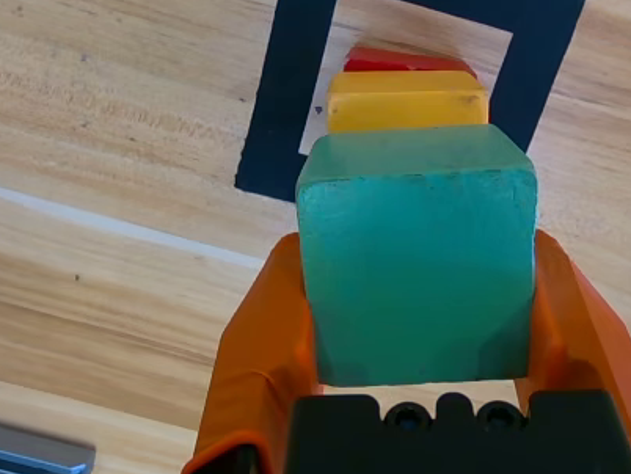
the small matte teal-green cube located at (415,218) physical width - 4 centimetres
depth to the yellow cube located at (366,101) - 15 centimetres
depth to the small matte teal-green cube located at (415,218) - 11 centimetres
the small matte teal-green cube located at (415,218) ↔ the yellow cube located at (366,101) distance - 5 centimetres
